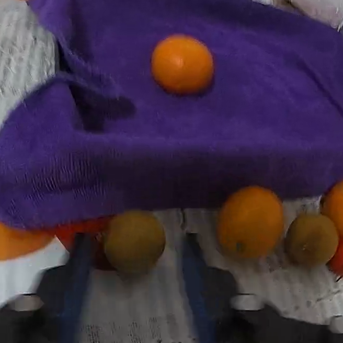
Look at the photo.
true width of the brown-green fruit located at (x=135, y=242) (metres) = 0.025
